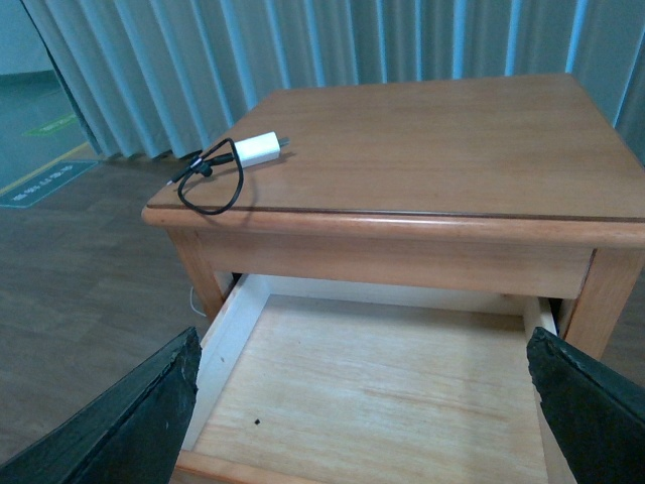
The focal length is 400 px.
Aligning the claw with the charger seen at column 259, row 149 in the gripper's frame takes 3.1 in to the left and 2.3 in down.
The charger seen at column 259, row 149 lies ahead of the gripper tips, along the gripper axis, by 14.1 in.
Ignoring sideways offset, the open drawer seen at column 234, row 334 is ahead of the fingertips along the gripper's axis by 11.4 in.
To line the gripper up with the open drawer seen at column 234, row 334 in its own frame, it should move 4.6 in to the left and 10.4 in down.
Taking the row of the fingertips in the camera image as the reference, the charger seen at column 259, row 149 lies above it.
